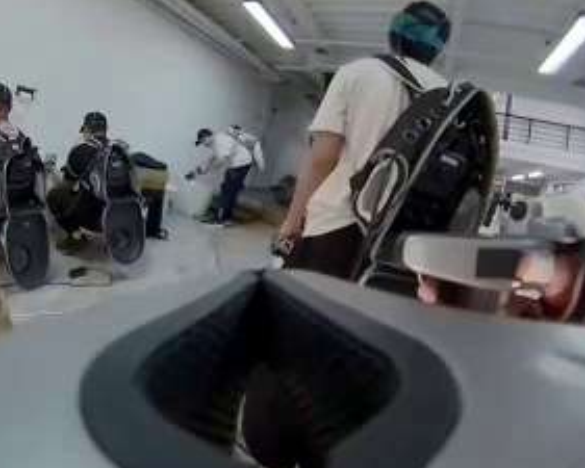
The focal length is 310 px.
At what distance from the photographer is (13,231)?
51.69 inches

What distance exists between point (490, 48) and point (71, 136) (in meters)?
4.574

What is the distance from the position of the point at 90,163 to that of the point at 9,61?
1320 millimetres

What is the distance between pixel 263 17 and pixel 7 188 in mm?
2701

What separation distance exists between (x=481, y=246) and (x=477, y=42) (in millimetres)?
3792

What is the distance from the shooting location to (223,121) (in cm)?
457.1

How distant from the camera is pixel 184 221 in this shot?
3.713m

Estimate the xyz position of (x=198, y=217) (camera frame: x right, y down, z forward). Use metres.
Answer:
(-1.209, -0.180, 4.035)

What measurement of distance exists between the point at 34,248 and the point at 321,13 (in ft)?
11.524

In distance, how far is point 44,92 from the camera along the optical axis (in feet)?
6.830

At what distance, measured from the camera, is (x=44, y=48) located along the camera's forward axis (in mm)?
1893

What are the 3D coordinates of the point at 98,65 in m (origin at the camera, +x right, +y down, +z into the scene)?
(-1.939, -1.564, 2.425)

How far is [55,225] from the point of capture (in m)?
2.152

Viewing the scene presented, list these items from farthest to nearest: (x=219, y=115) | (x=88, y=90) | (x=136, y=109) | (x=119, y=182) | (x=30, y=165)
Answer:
(x=219, y=115) > (x=136, y=109) > (x=88, y=90) > (x=119, y=182) > (x=30, y=165)

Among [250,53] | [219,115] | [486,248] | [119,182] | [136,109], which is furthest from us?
[219,115]

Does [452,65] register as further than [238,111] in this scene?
No

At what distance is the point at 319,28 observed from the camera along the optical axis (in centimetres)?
327.0

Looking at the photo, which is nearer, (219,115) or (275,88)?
(219,115)

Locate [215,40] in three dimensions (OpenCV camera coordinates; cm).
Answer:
(-104.0, -260.7, 362.2)

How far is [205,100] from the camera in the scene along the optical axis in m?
4.003

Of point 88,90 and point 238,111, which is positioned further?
point 238,111

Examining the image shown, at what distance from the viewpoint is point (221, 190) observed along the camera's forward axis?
3.913 m

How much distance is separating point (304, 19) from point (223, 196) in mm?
2399
